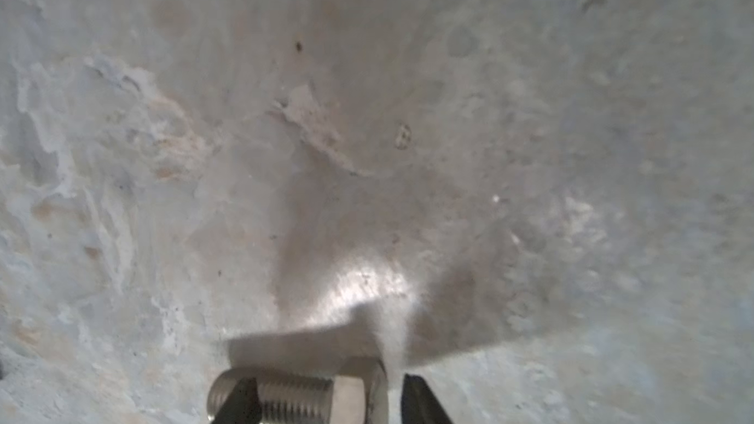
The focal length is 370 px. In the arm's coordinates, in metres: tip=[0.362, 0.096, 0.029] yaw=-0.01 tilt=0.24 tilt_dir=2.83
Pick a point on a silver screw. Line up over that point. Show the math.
Silver screw: at (317, 412)
Where the gripper would land: (330, 379)
Error right in the image ≈ -0.003 m
Error up in the image ≈ -0.008 m
Image right, in the arm's axes = (cos(yaw), sin(yaw)) = (cos(-0.01), sin(-0.01)) = (1.000, -0.010)
Image up, in the arm's axes = (-sin(yaw), cos(yaw)) = (0.010, 1.000)
Move = error right · image right + error up · image up = -0.003 · (1.000, -0.010) + (-0.008) · (0.010, 1.000) = (-0.003, -0.008) m
Goal = tip + move = (0.362, 0.096) + (-0.003, -0.008) = (0.359, 0.088) m
Distance to move = √((-0.003)² + (-0.008)²) = 0.009 m
Lined up already (within 0.02 m)? 0.009 < 0.02, so yes
